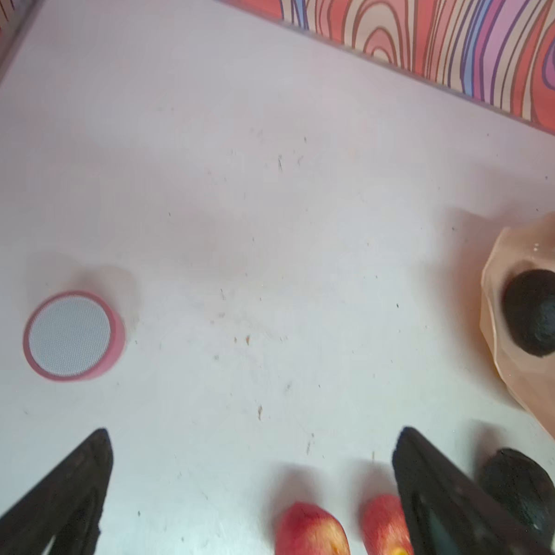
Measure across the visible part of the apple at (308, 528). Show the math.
Real span ≈ 5.2 cm
Edge pixels: (277, 528), (342, 528)
Apparent span = 342 − 277 = 65 px
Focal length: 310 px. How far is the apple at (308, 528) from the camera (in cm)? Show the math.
Depth = focal length × real span ÷ apparent span = 310 × 5.2 ÷ 65 = 24.8 cm
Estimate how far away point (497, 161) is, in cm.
46.1
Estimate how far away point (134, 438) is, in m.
0.267
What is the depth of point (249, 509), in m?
0.272
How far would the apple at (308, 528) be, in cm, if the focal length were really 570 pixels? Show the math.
Depth = focal length × real span ÷ apparent span = 570 × 5.2 ÷ 65 = 45.6 cm
